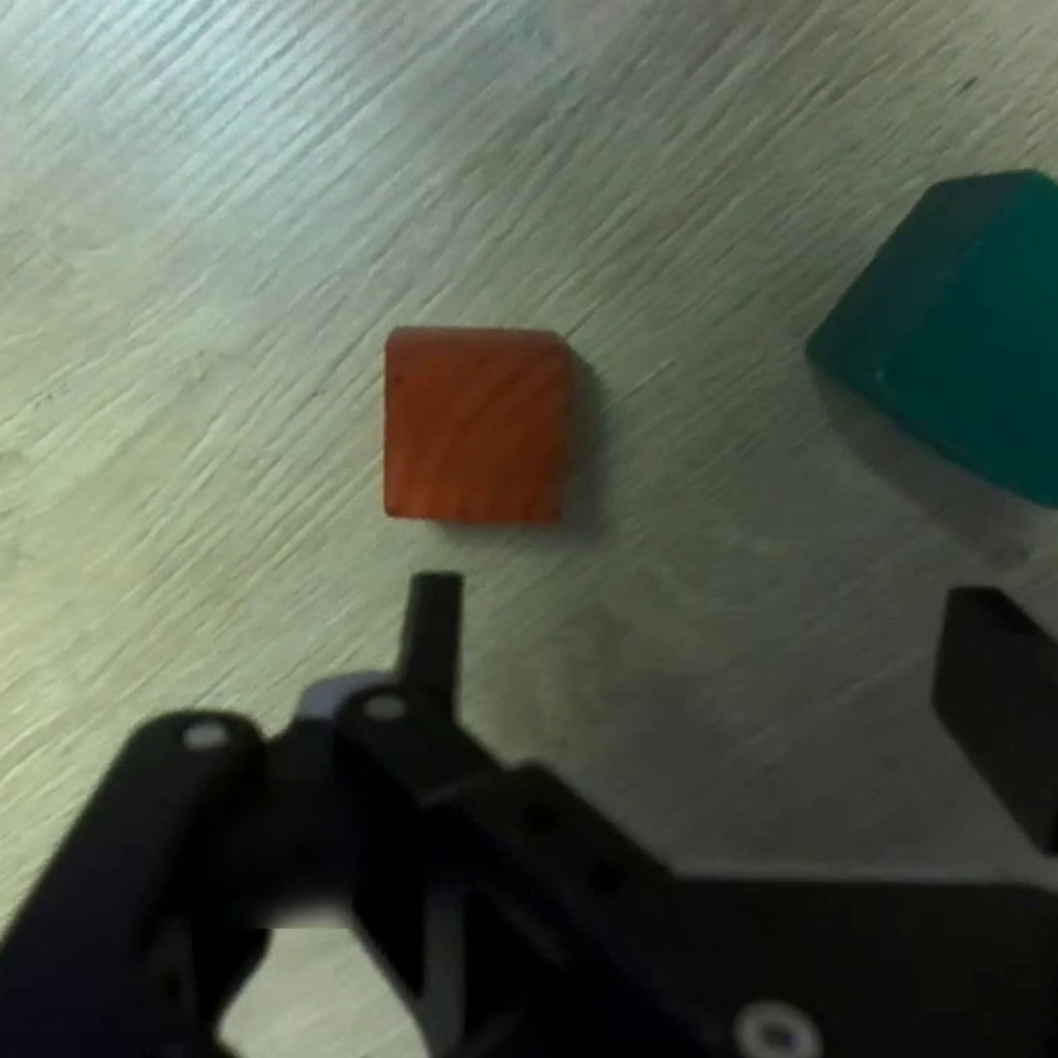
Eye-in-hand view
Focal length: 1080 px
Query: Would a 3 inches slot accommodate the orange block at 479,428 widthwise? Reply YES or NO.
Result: YES
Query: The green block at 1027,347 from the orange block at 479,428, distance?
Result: 4.3 inches
